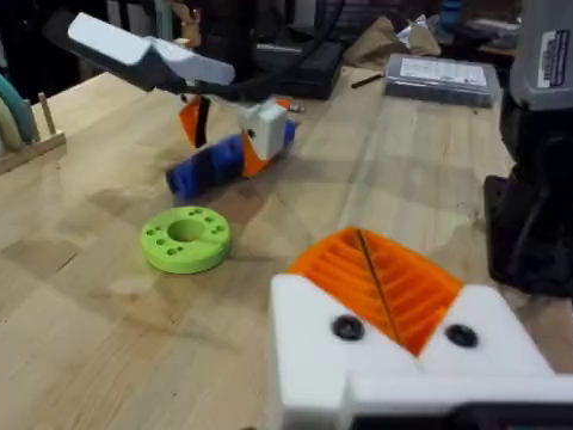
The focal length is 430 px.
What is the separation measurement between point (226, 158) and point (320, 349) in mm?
435

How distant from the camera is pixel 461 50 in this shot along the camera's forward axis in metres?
1.30

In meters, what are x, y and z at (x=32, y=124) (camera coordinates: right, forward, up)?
(-0.330, 0.543, 0.117)

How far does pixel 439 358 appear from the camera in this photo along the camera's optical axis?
0.11 meters

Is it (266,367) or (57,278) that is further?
(57,278)

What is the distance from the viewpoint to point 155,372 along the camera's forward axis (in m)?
0.32

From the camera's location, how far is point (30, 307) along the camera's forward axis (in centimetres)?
35.7

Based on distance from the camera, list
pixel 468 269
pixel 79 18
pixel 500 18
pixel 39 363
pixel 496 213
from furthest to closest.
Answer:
1. pixel 500 18
2. pixel 496 213
3. pixel 468 269
4. pixel 79 18
5. pixel 39 363

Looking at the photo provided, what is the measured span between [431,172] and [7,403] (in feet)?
1.74

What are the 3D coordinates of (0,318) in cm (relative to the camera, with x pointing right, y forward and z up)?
(-23.9, 34.5, -8.6)

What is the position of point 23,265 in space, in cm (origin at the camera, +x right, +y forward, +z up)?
(-25.2, 39.7, -4.8)

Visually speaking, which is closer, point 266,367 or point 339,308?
point 339,308

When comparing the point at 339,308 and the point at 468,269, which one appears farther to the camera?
the point at 468,269

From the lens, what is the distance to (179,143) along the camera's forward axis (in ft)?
2.03

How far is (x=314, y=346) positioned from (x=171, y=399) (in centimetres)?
23.2

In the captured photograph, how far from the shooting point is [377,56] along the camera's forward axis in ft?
3.34

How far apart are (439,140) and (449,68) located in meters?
0.28

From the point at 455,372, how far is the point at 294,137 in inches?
20.53

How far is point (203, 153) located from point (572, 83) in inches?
14.18

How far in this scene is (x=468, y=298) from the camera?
0.437 ft

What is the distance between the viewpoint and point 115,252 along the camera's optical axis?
0.42m

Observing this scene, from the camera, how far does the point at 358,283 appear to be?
14.3 centimetres

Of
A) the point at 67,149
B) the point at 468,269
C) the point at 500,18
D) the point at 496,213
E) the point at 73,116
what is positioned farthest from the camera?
the point at 500,18
